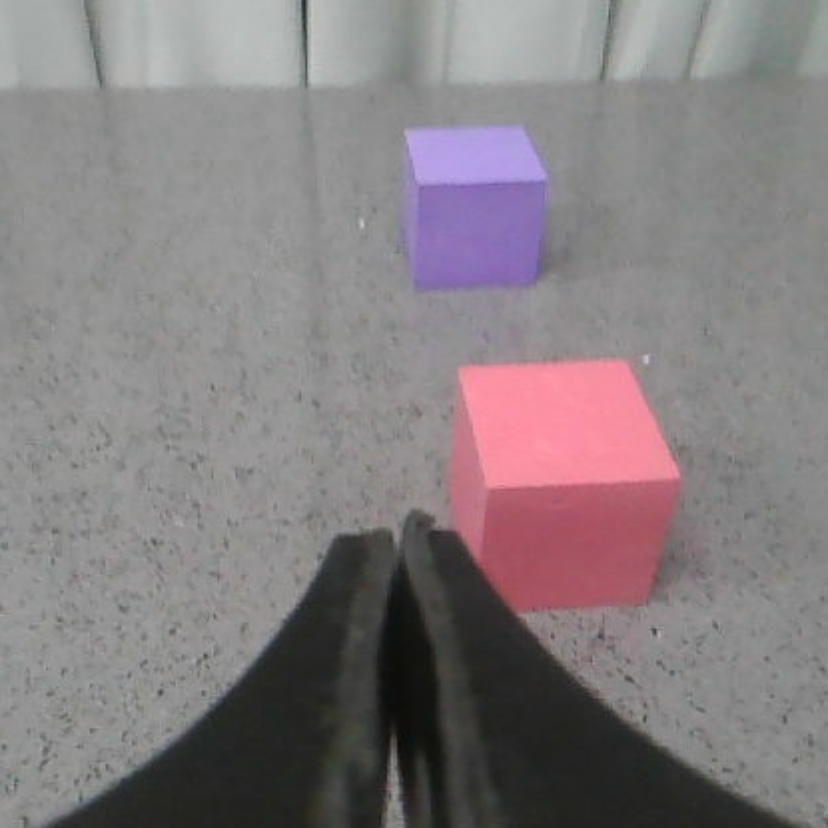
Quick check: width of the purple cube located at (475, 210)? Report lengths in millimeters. 66 mm.
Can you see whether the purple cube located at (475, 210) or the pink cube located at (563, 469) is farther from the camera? The purple cube.
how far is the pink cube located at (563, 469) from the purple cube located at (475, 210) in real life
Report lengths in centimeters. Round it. 19 cm.
